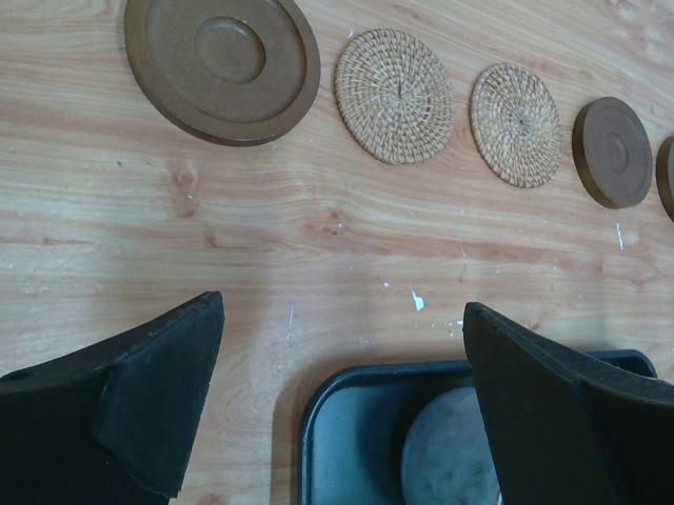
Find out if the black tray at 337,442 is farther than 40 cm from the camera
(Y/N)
N
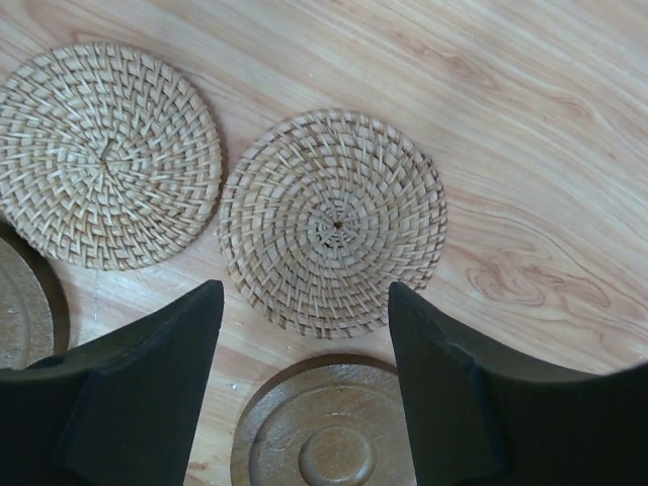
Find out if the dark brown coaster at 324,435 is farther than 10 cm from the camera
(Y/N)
Y
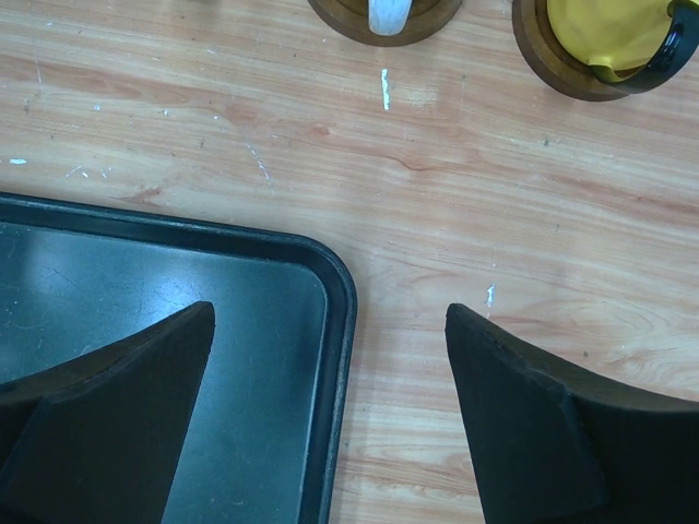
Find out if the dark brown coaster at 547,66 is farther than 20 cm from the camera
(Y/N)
Y
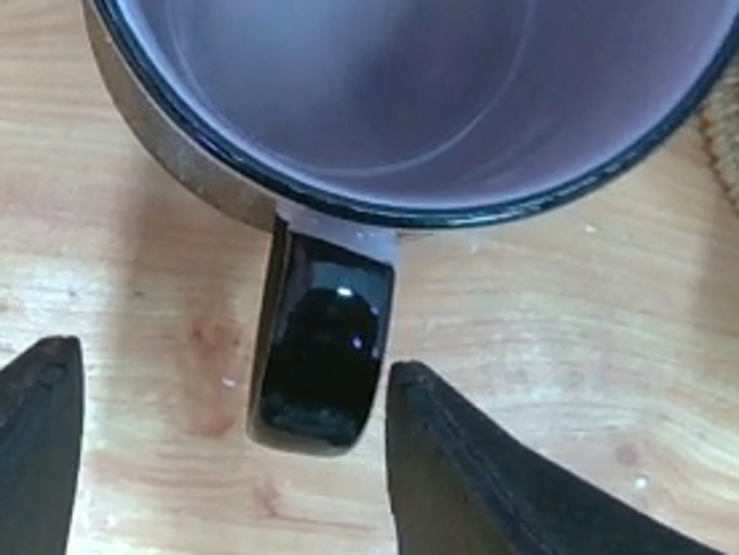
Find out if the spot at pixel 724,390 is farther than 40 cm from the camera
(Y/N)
N
